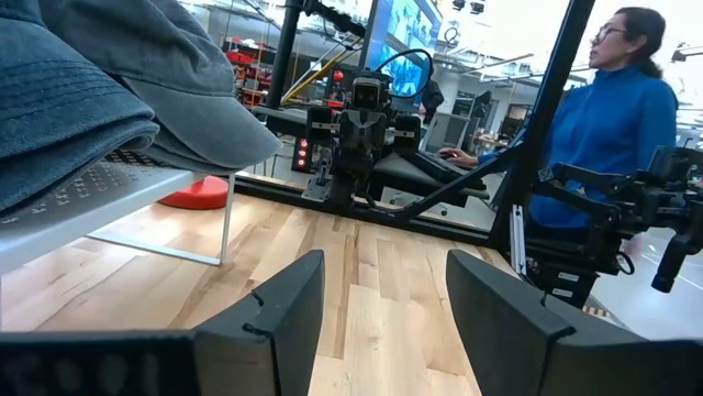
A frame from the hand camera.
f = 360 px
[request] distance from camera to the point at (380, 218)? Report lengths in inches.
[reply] I'd estimate 31.5 in.
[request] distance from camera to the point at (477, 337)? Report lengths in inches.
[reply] I'd estimate 3.3 in.
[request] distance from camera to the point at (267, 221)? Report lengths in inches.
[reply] I'd estimate 26.1 in.
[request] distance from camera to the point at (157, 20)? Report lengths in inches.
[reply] I'd estimate 12.1 in.
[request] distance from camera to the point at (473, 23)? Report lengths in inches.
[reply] I'd estimate 173.0 in.
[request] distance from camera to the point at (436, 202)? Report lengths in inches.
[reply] I'd estimate 31.9 in.
